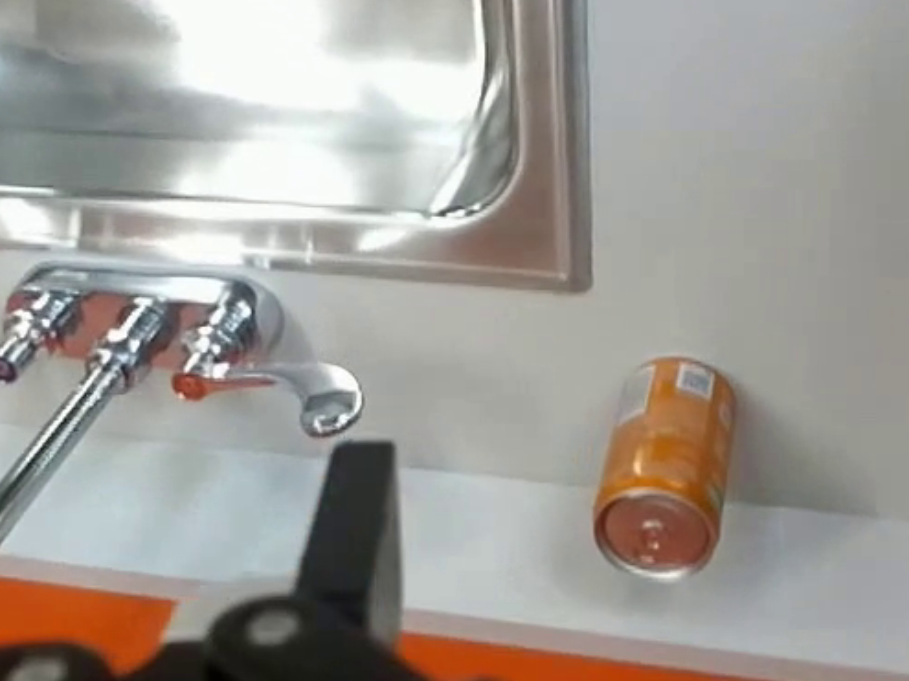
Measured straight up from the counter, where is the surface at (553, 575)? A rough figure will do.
7 centimetres
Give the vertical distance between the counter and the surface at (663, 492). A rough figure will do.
10 centimetres
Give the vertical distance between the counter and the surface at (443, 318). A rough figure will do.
0 centimetres
